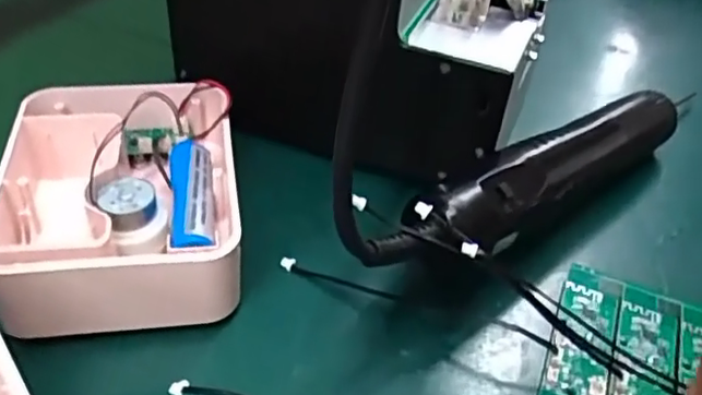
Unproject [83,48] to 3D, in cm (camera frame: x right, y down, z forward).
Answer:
(-20.0, -11.2, 48.6)

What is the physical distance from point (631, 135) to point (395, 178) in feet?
0.413

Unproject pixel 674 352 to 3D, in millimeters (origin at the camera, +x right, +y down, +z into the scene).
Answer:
(131, 63, 279)

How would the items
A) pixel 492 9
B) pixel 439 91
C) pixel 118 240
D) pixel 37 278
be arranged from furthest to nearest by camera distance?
pixel 492 9, pixel 439 91, pixel 118 240, pixel 37 278

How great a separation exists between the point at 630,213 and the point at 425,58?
0.139 metres

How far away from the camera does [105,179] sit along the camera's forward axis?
0.925ft

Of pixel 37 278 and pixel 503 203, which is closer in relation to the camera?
pixel 37 278

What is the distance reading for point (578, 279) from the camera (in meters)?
0.303

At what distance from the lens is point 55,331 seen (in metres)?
0.255

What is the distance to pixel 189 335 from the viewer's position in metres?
0.272

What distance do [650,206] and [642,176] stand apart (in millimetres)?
25

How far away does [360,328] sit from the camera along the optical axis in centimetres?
28.1

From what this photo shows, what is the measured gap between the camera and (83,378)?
0.249 meters

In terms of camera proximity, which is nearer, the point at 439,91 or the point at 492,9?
the point at 439,91

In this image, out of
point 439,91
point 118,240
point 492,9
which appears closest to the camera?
point 118,240

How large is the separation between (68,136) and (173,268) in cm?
11.2

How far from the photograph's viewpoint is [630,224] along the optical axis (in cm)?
34.4

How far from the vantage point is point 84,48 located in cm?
48.7

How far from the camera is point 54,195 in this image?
0.327 meters

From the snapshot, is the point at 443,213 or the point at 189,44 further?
the point at 189,44

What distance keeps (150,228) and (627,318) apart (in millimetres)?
206

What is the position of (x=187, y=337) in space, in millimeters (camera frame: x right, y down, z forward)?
(-67, 58, 271)
